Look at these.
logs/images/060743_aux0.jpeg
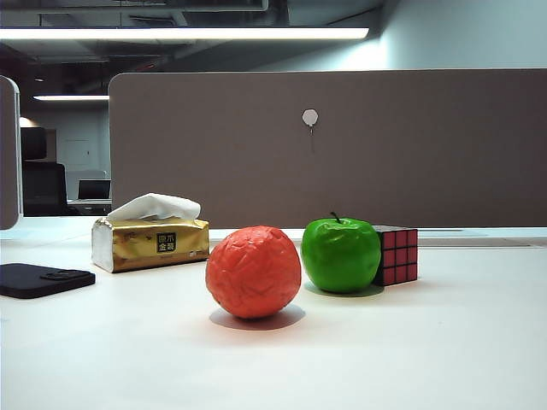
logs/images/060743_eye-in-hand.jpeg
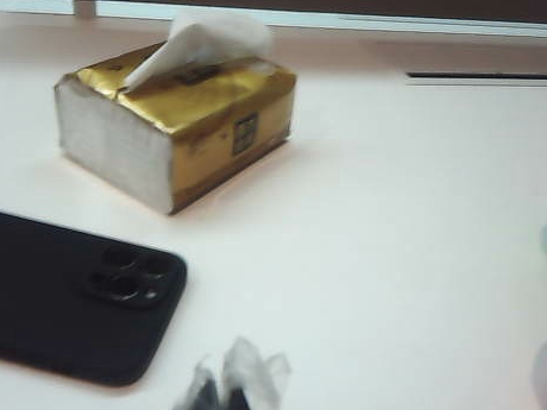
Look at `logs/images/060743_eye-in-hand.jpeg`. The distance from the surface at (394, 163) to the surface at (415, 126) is 7 cm.
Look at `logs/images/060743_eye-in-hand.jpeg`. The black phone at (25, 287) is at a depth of 26 cm.
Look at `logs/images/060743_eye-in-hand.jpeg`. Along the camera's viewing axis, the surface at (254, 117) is 35 cm out.
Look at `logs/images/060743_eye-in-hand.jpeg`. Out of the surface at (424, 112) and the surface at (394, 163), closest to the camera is the surface at (394, 163).
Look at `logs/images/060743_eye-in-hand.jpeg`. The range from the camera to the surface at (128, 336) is 24 cm.
